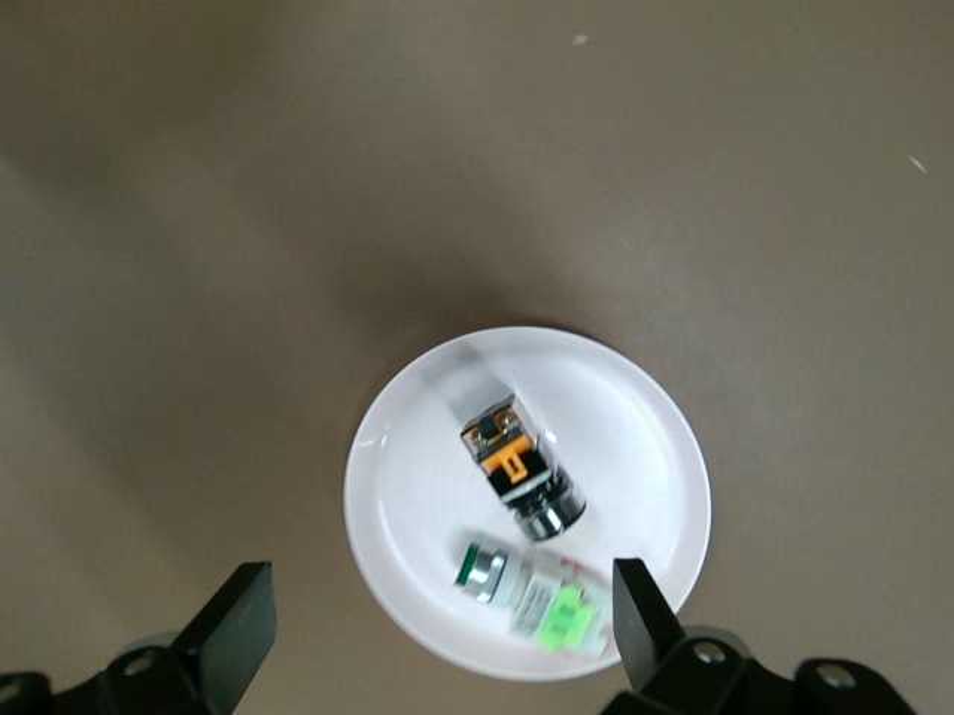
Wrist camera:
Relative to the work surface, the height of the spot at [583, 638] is 1 inch.
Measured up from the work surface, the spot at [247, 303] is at 0 inches.
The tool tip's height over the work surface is 6 inches.
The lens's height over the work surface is 12 inches.
